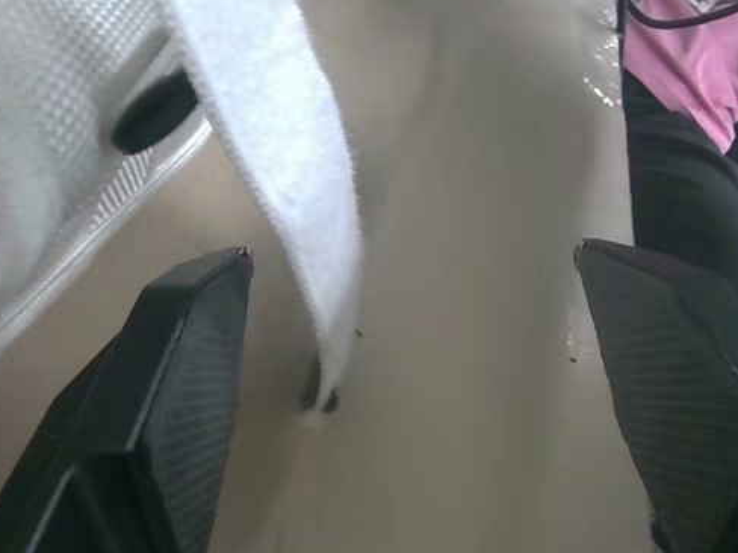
Compare the depth of the surface at (694, 392) and the surface at (599, 286). Which is farther?
=> The surface at (599, 286) is further away.
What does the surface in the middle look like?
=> It is a plain, smooth, greyish-beige surface with a few small dark specks.
depth check: the spot seen at (277, 136) vs the surface at (492, 478), which is farther
=> The surface at (492, 478), by depth.
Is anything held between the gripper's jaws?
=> No, the jaws are open and don't appear to be gripping anything.
Which one is more distant from the lens: the surface at (362, 65) or the surface at (732, 384)?
=> the surface at (362, 65)
At what distance from the camera does the surface at (409, 58) appear?
=> Approximately 0.209m.
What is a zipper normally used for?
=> It is used to fasten and unfasten openings in things like bags or clothing.
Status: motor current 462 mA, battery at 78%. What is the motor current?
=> 462 mA
